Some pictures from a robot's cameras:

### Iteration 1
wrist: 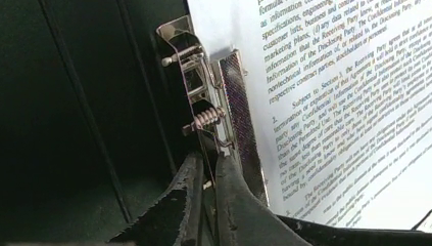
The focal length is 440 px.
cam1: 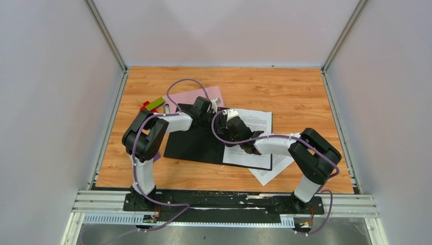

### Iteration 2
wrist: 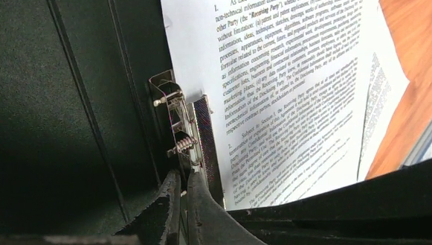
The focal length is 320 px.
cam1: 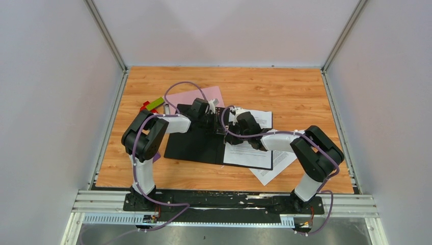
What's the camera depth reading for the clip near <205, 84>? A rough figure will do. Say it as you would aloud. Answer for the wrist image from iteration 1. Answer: Fourteen centimetres
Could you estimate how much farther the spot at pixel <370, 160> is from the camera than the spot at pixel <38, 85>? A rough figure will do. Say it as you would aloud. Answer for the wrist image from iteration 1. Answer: Twelve centimetres
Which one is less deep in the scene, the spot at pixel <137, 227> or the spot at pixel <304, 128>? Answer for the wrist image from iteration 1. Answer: The spot at pixel <137, 227>
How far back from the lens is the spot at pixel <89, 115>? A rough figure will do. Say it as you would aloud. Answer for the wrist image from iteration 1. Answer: Thirteen centimetres
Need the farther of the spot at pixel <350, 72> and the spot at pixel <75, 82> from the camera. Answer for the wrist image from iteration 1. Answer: The spot at pixel <350, 72>
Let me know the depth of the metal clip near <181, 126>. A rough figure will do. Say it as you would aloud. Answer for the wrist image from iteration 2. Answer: Fourteen centimetres
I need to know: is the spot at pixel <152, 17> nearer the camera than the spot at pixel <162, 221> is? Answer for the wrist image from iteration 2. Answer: Nope
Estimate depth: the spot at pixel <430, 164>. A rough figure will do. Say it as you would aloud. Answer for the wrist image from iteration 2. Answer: Twelve centimetres
